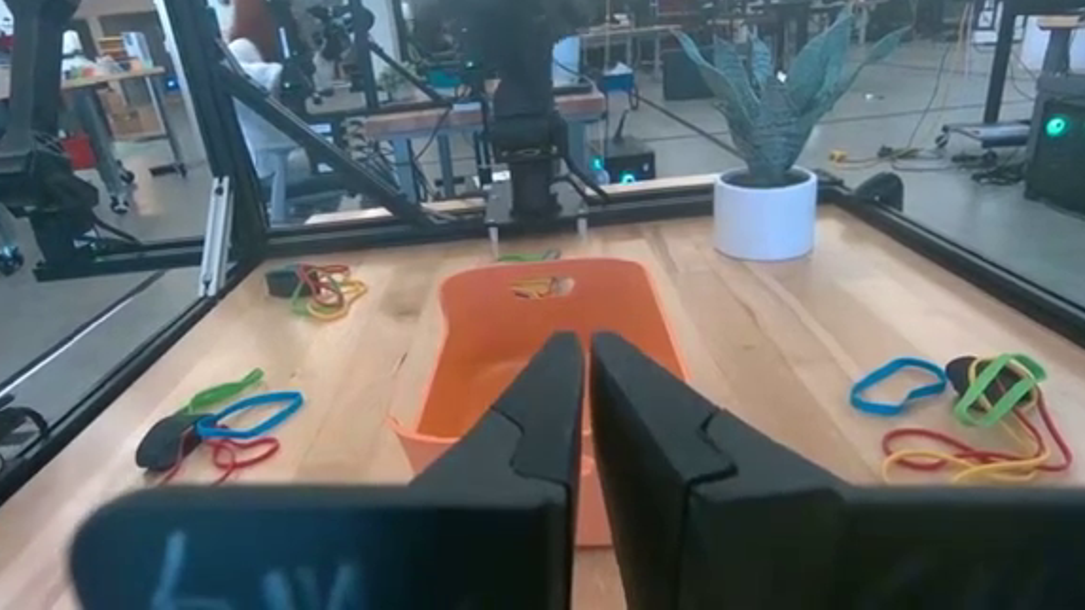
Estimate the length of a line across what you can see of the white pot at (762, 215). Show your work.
Physical size ~ 9.4 cm
Edges: (714, 214), (815, 214)
Size in pixels = 815 - 714 = 101 px
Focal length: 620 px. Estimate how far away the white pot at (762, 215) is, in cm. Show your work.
Distance = focal length * physical size / size in pixels = 620 * 9.4 / 101 = 57.7 cm
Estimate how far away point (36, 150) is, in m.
0.680
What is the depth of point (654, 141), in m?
3.357
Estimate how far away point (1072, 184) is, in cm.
274.9
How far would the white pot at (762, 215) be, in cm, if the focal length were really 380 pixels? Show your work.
Distance = focal length * physical size / size in pixels = 380 * 9.4 / 101 = 35.4 cm
